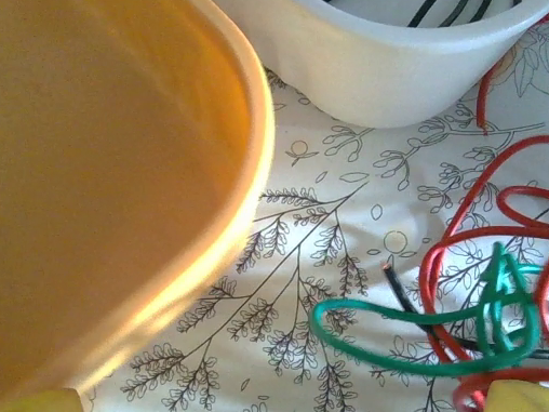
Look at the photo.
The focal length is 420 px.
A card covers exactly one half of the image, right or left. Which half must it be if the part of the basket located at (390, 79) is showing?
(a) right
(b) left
(b)

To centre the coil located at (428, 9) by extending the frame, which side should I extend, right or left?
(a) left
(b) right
(b)

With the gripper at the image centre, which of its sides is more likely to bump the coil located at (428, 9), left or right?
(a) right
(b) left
(a)

